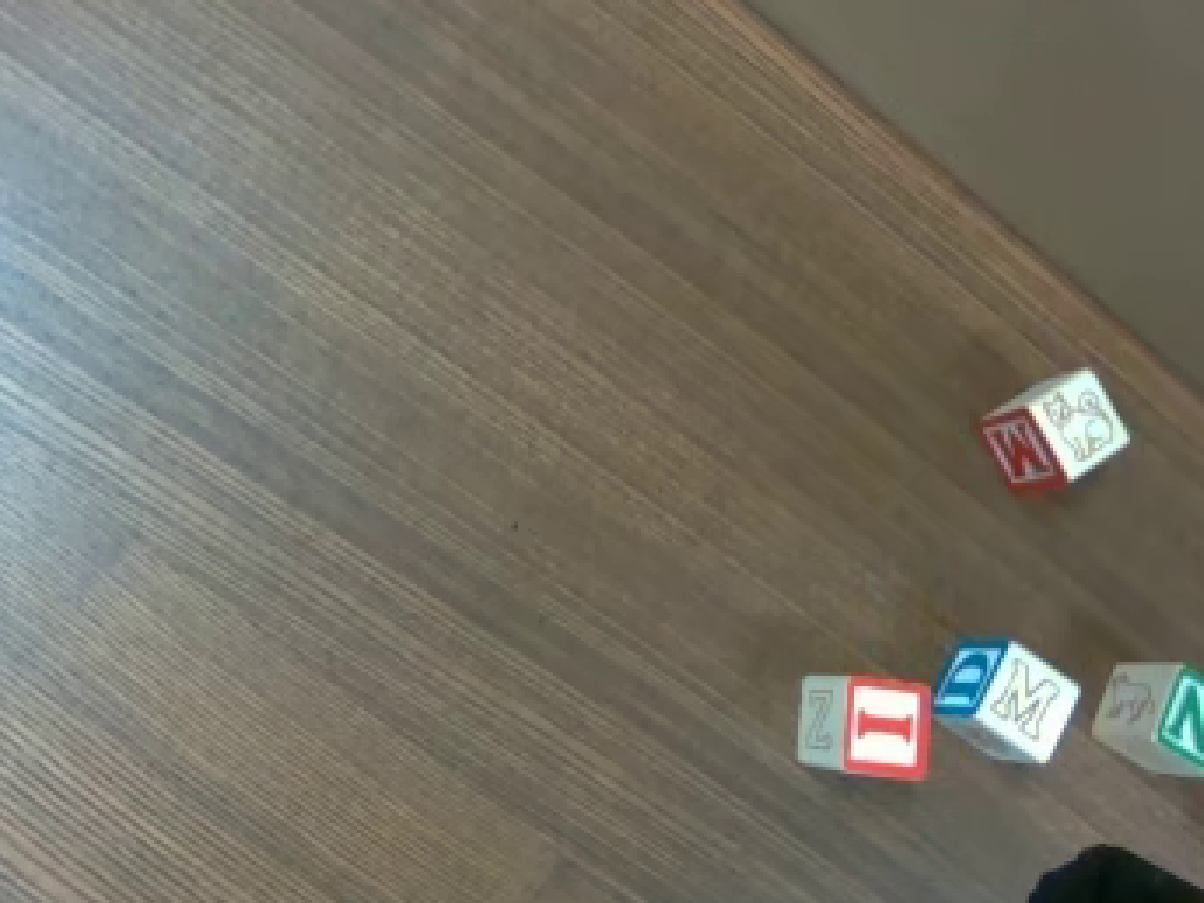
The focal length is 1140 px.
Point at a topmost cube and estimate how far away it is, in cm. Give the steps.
Location: (1051, 432)
Edge pixels: (1029, 389), (1080, 477)
Apparent size = sqrt((1080 - 1029)^2 + (477 - 389)^2) = 102 px
Actual size: about 3.4 cm
Distance = focal length * actual size / apparent size = 1140 * 3.4 / 102 = 38.0 cm
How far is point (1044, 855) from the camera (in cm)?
39.5
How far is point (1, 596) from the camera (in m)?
0.33
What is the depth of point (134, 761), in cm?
33.5
